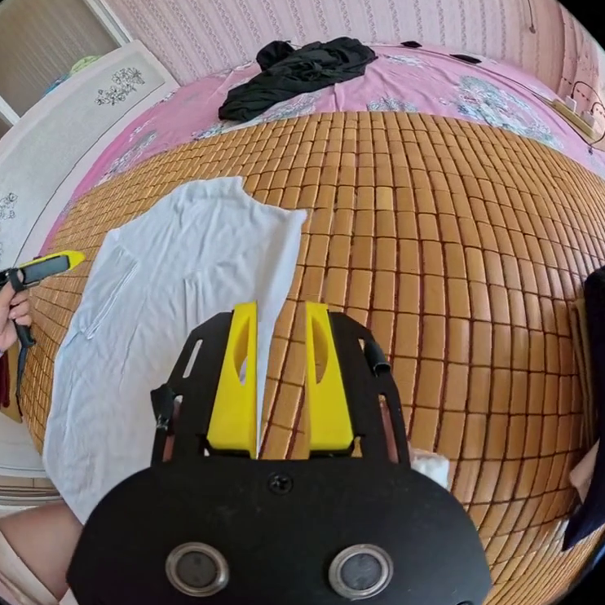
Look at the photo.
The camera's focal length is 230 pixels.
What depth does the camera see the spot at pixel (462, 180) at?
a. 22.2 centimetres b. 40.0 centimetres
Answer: a. 22.2 centimetres
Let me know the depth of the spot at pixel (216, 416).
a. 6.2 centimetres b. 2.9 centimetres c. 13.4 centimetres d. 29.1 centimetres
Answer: a. 6.2 centimetres
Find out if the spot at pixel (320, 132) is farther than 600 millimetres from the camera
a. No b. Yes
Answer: a. No
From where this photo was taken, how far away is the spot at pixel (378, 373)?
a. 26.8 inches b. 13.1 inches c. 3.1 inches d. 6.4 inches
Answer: c. 3.1 inches
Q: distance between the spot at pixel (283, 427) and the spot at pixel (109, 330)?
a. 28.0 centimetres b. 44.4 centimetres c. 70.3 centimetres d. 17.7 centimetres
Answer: a. 28.0 centimetres
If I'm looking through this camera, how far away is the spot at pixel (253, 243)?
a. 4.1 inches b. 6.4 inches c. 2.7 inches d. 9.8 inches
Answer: d. 9.8 inches
